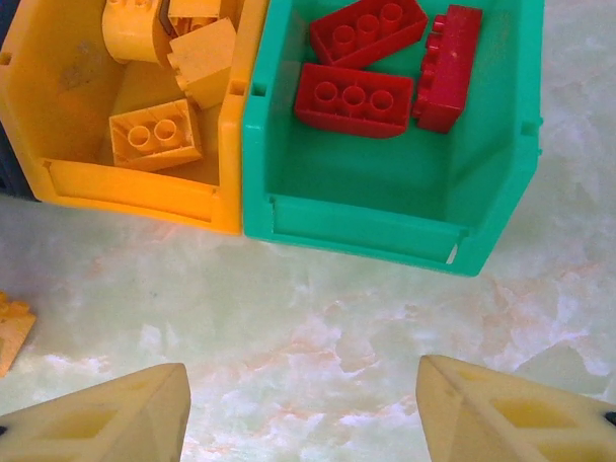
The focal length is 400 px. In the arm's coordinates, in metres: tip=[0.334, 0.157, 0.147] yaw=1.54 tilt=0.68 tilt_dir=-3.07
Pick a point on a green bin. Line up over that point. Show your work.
Green bin: pixel (373, 233)
Spot straight below the gripper: (323, 345)
Gap right in the picture ~ 0.028 m
Gap up in the picture ~ 0.055 m
Picture right, in the arm's axes = (cos(yaw), sin(yaw)) = (cos(1.54), sin(1.54)) = (0.031, 1.000)
Picture up, in the arm's axes = (-sin(yaw), cos(yaw)) = (-1.000, 0.031)
Move = gap right * picture right + gap up * picture up = 0.028 * (0.031, 1.000) + 0.055 * (-1.000, 0.031) = (-0.054, 0.030) m
New position = tip + move = (0.334, 0.157) + (-0.054, 0.030) = (0.280, 0.187) m
Distance to move = sqrt((-0.054)**2 + 0.030**2) = 0.062 m
Lined up already (within 0.02 m)? 0.062 >= 0.02, so no
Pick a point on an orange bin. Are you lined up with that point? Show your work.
Orange bin: pixel (120, 187)
Spot straight below the gripper: (323, 345)
Gap right in the picture ~ -0.102 m
Gap up in the picture ~ 0.084 m
Picture right, in the arm's axes = (cos(yaw), sin(yaw)) = (cos(1.54), sin(1.54)) = (0.031, 1.000)
Picture up, in the arm's axes = (-sin(yaw), cos(yaw)) = (-1.000, 0.031)
Move = gap right * picture right + gap up * picture up = -0.102 * (0.031, 1.000) + 0.084 * (-1.000, 0.031) = (-0.087, -0.099) m
New position = tip + move = (0.334, 0.157) + (-0.087, -0.099) = (0.247, 0.058) m
Distance to move = sqrt((-0.087)**2 + (-0.099)**2) = 0.132 m
Lined up (within 0.02 m)? 0.132 >= 0.02, so no
